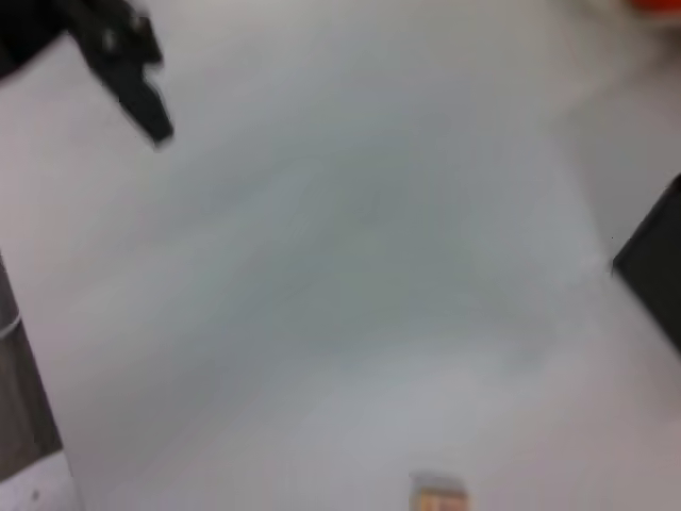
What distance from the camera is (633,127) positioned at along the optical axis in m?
0.320

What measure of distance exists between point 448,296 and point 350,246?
5.6cm

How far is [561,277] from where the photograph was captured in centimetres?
30.5

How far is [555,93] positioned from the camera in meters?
0.333

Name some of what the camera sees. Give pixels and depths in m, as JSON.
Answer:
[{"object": "pen holder", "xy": [654, 267], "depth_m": 0.256}, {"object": "eraser", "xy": [438, 495], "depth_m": 0.284}]

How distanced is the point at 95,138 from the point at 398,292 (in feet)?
0.658

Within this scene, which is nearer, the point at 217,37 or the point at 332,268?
the point at 332,268

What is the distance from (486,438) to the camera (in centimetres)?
29.1

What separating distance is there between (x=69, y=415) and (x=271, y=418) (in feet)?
0.349

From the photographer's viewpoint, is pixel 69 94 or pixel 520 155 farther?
pixel 69 94

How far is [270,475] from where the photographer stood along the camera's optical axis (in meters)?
0.304

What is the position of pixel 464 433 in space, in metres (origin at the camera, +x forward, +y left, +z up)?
(0.293, -0.053, -0.080)

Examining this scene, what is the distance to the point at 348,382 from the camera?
0.309 meters

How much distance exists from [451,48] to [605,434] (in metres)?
0.211

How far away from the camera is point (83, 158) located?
1.227 ft

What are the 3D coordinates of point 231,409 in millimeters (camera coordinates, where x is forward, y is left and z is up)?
(316, 57, -74)

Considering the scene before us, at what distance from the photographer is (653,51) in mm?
330
